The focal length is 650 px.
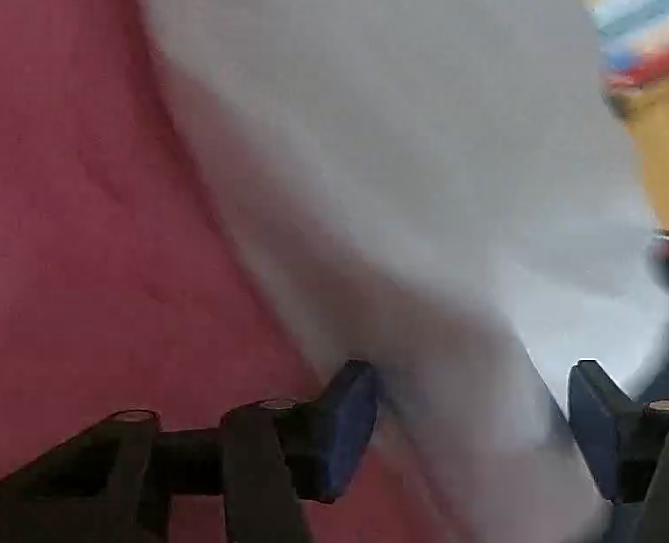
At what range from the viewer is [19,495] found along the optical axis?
2.85 inches

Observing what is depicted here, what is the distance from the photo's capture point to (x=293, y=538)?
0.066m

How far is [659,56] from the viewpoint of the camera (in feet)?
1.347

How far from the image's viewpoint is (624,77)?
0.426 meters

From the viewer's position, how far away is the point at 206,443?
93 mm

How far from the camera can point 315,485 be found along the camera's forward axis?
0.097 metres
